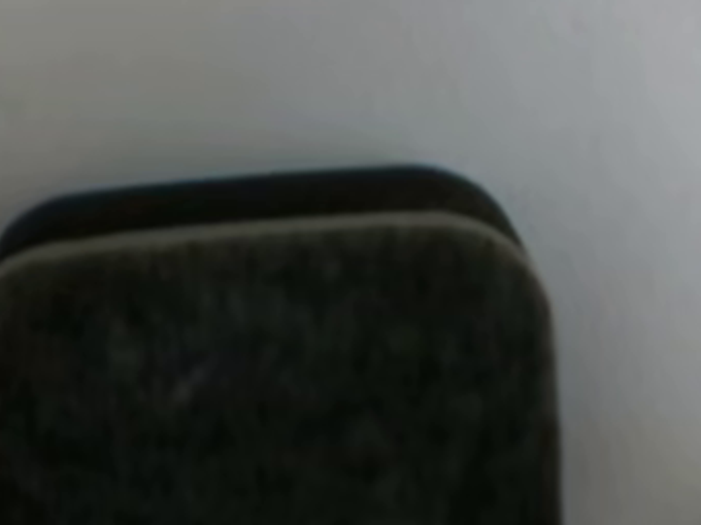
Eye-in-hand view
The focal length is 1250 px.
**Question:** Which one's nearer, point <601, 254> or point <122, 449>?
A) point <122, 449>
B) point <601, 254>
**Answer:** A)

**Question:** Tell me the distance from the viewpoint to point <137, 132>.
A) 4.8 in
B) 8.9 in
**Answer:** A)

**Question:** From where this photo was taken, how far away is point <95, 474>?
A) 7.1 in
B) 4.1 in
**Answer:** B)

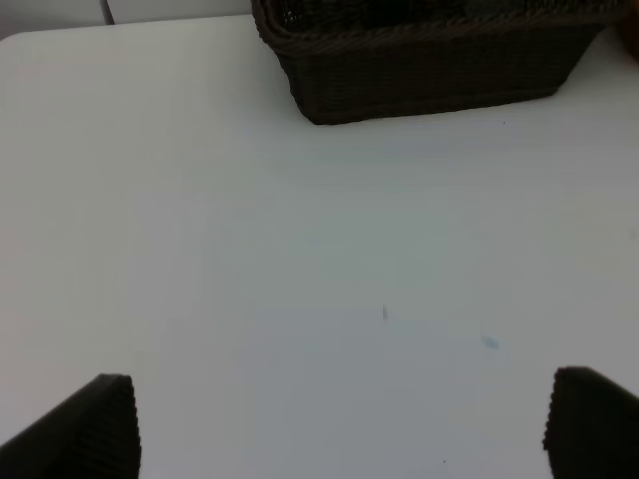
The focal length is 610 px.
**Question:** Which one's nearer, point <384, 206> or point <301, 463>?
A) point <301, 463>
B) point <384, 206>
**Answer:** A)

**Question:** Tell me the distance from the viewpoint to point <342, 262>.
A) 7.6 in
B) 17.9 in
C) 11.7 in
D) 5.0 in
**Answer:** B)

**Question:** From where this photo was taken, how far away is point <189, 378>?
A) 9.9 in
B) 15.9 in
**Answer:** B)

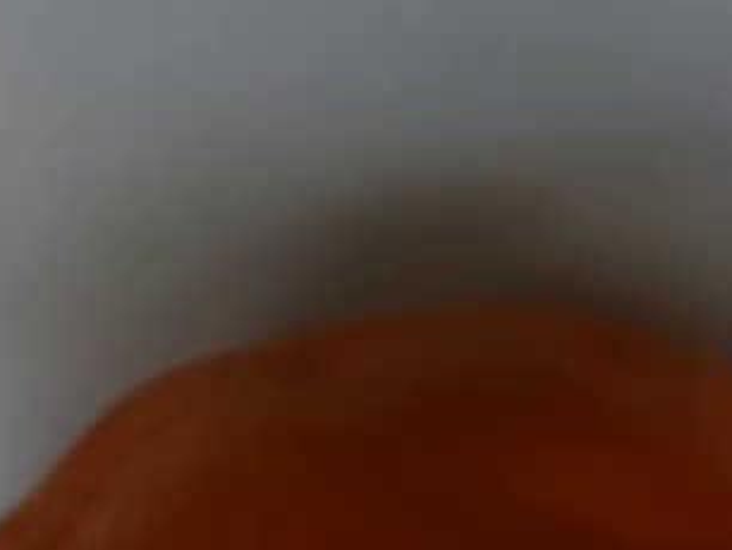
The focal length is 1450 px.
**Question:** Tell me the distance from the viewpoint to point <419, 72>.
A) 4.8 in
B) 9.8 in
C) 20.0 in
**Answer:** A)

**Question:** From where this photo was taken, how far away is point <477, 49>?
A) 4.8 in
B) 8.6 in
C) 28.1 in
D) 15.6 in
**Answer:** A)

